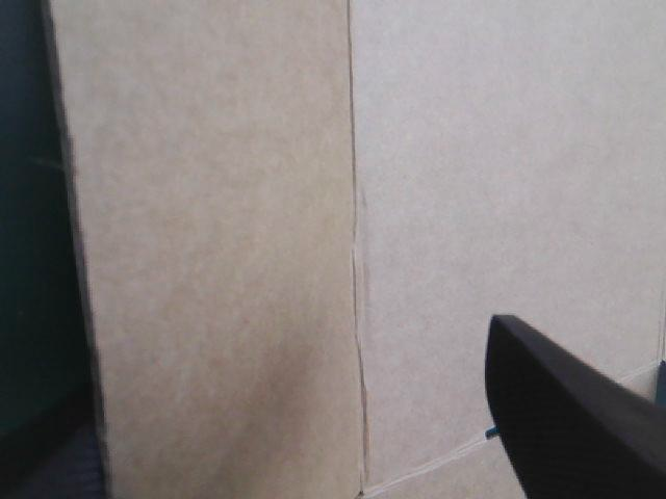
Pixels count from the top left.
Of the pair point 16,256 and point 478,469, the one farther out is point 478,469.
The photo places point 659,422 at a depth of 0.07 m.
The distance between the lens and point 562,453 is 0.09 m.
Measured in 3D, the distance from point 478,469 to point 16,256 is 0.19 m.
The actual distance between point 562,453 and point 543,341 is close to 0.02 m.
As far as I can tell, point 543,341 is 0.10 m from the camera.
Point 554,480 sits 0.09 m from the camera.
